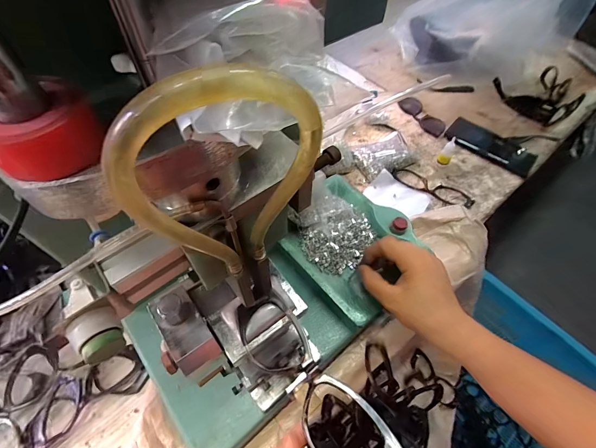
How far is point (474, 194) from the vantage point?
0.75 metres

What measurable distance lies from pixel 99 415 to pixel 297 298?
318mm

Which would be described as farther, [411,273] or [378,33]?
[378,33]

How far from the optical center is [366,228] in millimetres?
463

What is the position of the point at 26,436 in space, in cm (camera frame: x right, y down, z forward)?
(-31.6, 24.7, 36.4)

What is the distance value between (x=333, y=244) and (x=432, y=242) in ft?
0.81

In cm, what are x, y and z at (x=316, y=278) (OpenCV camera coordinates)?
(2.4, 7.0, 40.2)

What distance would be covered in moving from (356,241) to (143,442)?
1.154ft

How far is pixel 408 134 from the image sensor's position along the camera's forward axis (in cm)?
83.4

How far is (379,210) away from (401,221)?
0.141ft

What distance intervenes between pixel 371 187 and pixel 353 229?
8.50 inches

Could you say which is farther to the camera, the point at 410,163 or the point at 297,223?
the point at 410,163

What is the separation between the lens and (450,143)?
2.566ft

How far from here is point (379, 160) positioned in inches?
26.63

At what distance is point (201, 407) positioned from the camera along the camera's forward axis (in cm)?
33.8

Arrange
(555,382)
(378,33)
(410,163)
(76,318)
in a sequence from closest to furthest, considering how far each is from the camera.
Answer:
(76,318) < (555,382) < (410,163) < (378,33)

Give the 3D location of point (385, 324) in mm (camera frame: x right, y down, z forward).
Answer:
(118, 136, 424)

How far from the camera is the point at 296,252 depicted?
428mm

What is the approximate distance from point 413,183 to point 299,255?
0.40 metres

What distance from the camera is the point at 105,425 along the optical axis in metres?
0.38

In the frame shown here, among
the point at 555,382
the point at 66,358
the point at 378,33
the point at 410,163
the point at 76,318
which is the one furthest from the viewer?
the point at 378,33

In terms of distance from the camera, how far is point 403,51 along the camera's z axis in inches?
43.94

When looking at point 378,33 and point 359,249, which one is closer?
point 359,249
